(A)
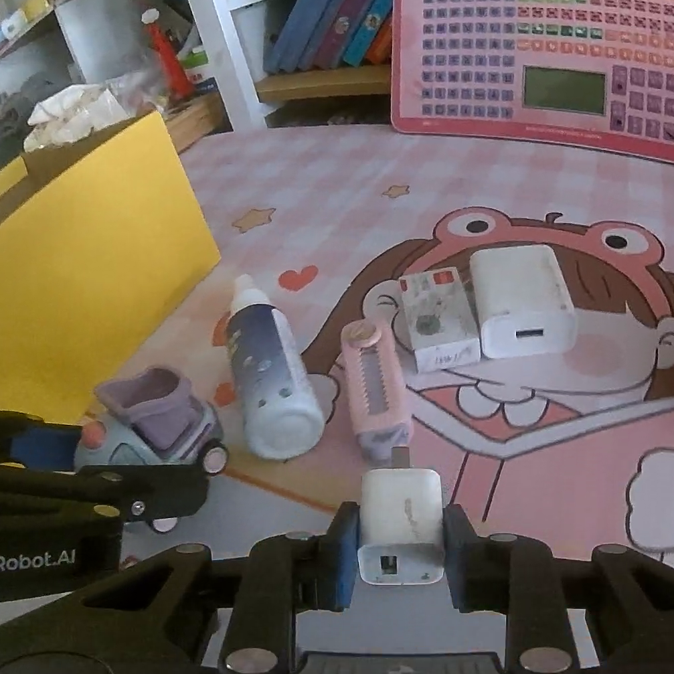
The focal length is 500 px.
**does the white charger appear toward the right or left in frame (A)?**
right

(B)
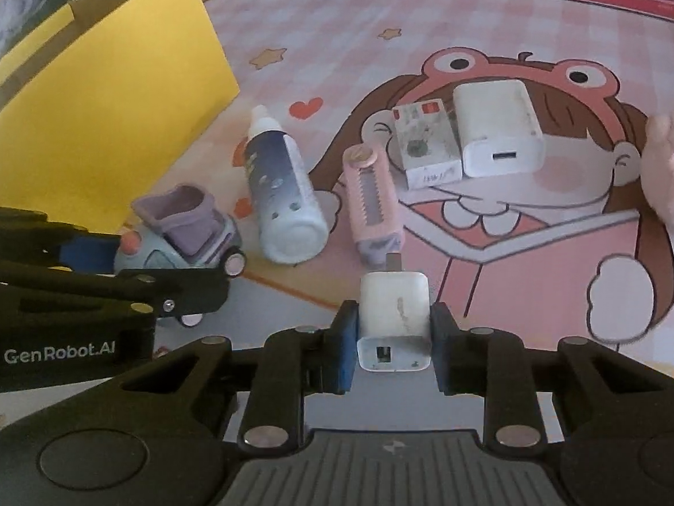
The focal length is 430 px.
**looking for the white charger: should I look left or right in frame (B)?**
right

